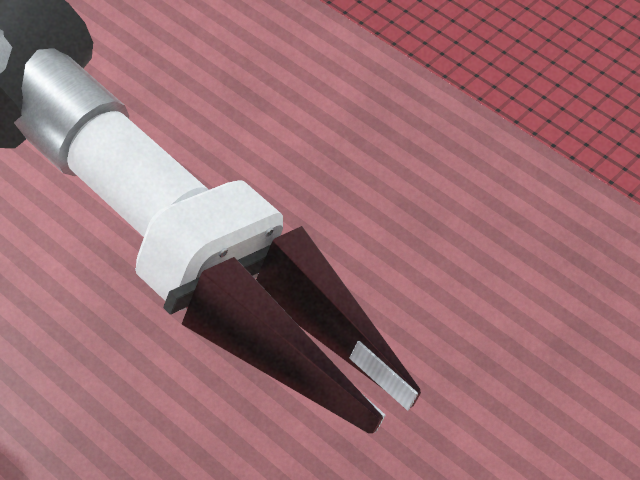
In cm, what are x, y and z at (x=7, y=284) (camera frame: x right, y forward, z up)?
(-23.4, 101.2, -3.3)

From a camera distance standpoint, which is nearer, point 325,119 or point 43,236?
point 43,236

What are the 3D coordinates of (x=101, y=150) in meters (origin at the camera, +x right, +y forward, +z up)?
(-0.111, 0.688, 0.046)

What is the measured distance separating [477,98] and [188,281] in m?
1.788

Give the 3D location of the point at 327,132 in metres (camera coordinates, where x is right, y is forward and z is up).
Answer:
(0.006, 1.108, 0.088)

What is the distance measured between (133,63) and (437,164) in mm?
277

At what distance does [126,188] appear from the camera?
680 millimetres

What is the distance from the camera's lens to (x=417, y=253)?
1034mm

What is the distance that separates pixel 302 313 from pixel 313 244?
3.6 cm

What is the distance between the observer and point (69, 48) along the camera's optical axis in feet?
2.401

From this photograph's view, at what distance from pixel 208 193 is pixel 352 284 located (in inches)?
14.01

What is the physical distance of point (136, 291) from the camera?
1.010 metres

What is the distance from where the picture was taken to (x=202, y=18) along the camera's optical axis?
1.188m

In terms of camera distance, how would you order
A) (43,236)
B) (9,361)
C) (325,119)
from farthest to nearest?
1. (325,119)
2. (43,236)
3. (9,361)

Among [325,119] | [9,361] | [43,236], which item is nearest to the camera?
[9,361]

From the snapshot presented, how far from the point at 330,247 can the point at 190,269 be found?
397 millimetres

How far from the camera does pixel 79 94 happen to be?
70.0 centimetres

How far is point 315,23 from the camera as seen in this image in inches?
46.66

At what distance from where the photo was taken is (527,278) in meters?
1.021

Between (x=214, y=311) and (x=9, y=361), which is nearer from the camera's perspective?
(x=214, y=311)

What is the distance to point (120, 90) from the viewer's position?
44.65 inches

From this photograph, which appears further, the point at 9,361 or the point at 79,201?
the point at 79,201

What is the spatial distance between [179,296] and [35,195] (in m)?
0.462
